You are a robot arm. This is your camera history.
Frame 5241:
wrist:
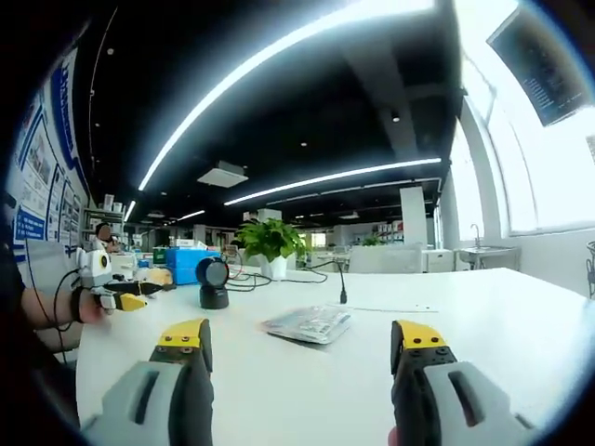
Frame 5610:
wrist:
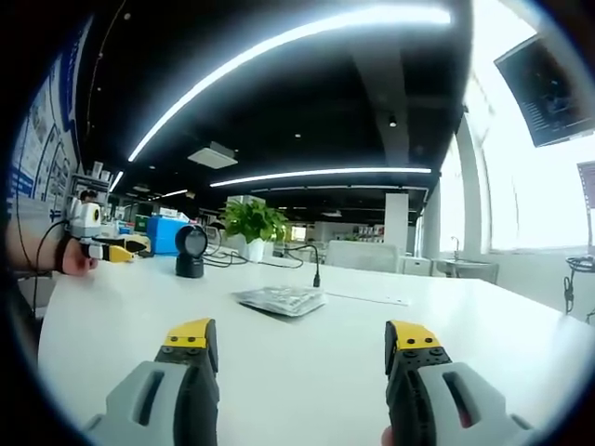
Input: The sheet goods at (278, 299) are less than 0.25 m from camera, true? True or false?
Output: false
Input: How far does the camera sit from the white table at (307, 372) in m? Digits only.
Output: 0.16
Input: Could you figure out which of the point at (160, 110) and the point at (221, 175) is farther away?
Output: point at (221, 175)
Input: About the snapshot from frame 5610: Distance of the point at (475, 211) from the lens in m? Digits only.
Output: 1.60
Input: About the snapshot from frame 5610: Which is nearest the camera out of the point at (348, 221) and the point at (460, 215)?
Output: point at (460, 215)
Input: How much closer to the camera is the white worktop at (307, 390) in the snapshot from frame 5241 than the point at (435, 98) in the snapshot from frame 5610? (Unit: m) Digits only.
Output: 1.55
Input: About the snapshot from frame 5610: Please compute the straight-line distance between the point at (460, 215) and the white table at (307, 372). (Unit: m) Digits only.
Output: 2.93
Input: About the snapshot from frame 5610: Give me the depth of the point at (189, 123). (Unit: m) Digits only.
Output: 2.70
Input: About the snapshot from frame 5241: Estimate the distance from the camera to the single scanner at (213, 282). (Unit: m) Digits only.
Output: 0.45
